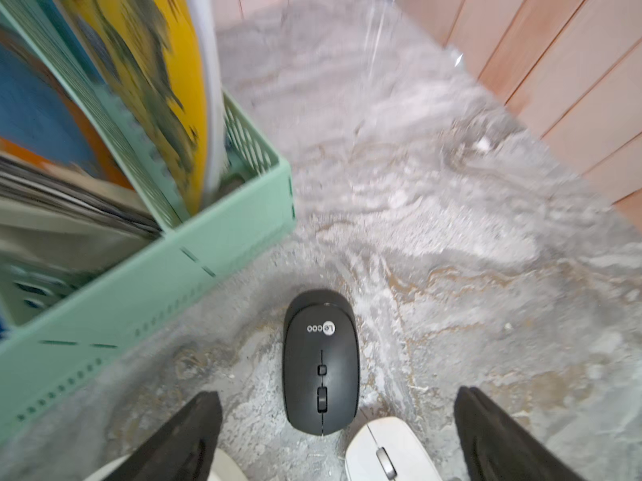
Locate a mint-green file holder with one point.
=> (135,300)
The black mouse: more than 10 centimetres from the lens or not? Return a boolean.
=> true
